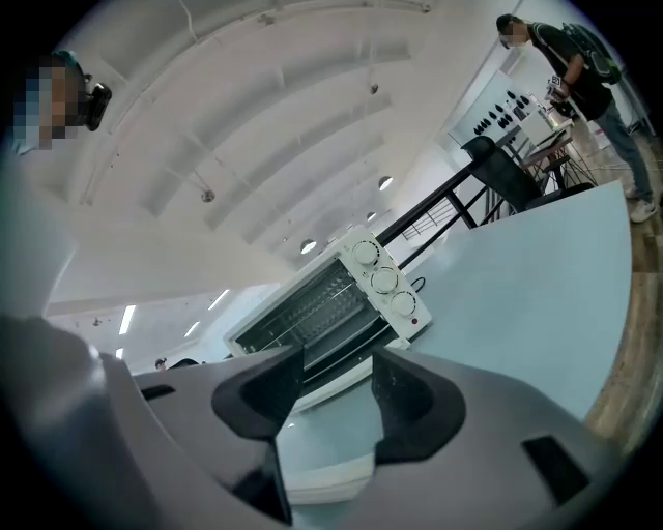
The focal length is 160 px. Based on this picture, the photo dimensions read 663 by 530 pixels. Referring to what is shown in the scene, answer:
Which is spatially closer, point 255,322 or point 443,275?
point 255,322

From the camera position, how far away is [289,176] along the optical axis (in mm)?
3316

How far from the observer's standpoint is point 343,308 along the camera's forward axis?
0.559 m

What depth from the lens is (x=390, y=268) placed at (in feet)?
0.986

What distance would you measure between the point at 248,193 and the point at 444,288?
3828 mm

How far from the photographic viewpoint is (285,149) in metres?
2.680

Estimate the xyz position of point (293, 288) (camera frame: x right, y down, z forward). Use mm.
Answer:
(-85, 37, 315)

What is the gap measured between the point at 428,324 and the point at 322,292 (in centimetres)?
35.8

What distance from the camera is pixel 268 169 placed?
2.841 m

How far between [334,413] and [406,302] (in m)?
0.271

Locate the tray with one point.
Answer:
[326,479]

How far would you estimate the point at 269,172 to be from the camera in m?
2.923

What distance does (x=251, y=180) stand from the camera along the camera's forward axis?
2782 mm

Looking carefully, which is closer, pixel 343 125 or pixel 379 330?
pixel 379 330

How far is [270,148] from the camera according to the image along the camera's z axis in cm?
245.2

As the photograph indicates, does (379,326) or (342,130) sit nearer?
(379,326)

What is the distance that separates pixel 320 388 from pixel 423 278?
0.518 meters

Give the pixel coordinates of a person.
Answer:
(581,72)

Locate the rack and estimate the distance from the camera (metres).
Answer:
(312, 306), 0.566 metres

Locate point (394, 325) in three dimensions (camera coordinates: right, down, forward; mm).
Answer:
(123, 115, 303)
